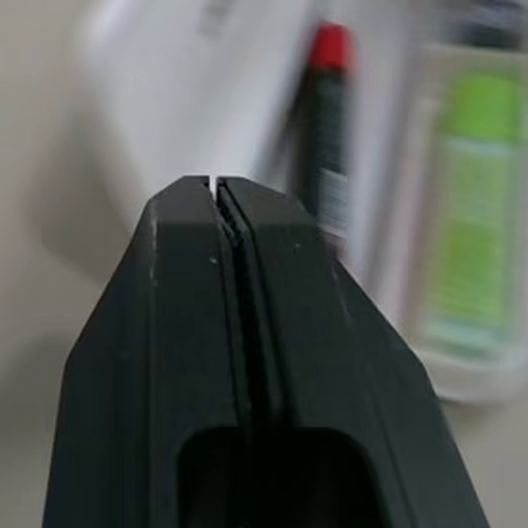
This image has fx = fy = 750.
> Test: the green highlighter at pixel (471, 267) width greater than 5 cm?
No
